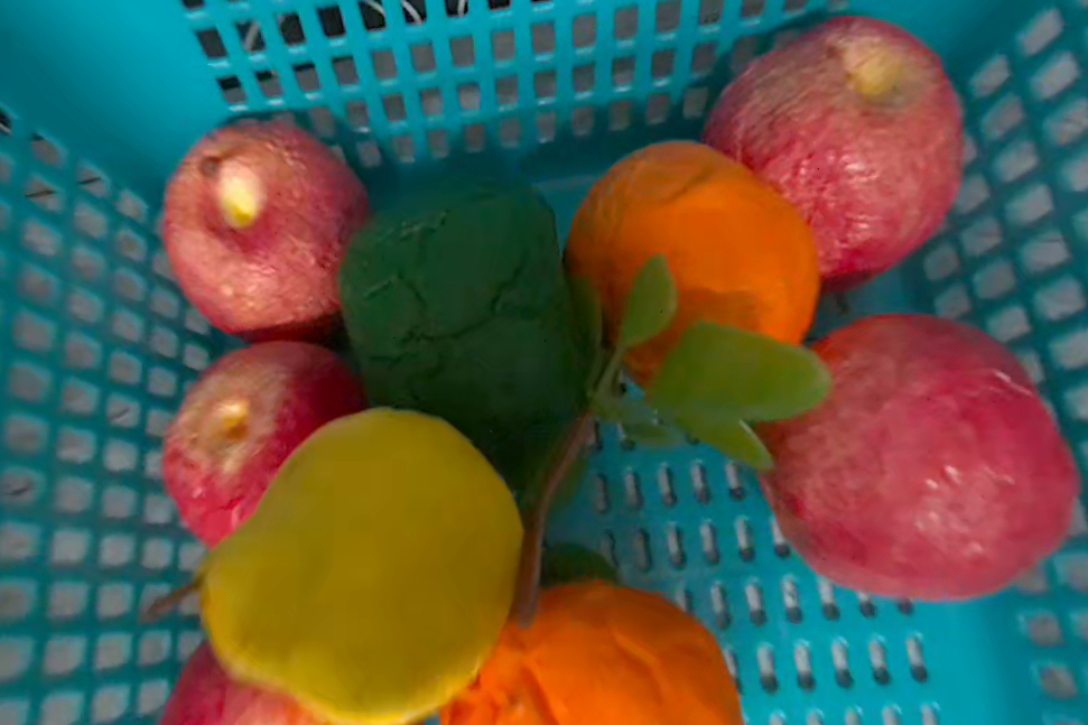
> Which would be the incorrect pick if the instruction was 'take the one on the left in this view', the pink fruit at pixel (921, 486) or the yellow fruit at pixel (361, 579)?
the pink fruit
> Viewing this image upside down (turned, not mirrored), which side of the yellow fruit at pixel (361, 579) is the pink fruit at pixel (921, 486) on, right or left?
left
